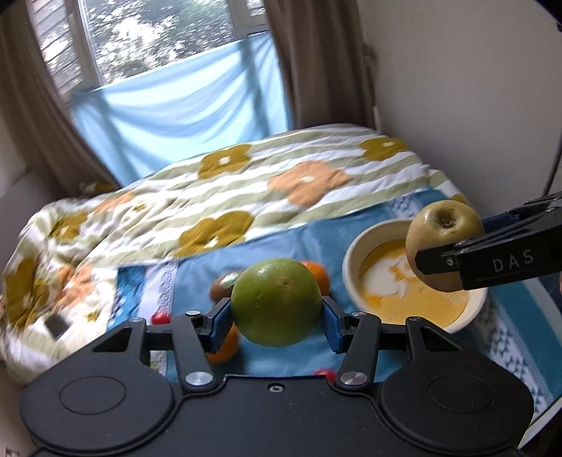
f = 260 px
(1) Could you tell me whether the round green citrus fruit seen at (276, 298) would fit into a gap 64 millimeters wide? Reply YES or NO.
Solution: YES
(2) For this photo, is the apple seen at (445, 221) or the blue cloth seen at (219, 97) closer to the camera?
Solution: Of the two, the apple seen at (445, 221) and the blue cloth seen at (219, 97), the one nearest the camera is the apple.
